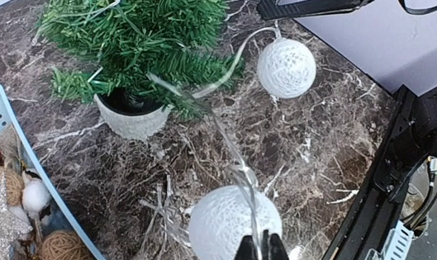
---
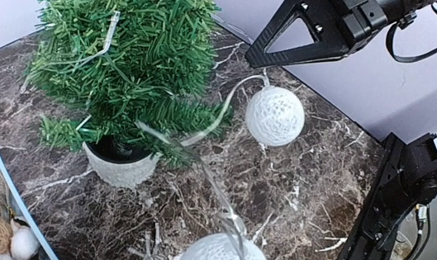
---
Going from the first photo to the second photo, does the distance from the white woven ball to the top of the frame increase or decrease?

increase

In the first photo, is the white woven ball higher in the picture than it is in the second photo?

yes

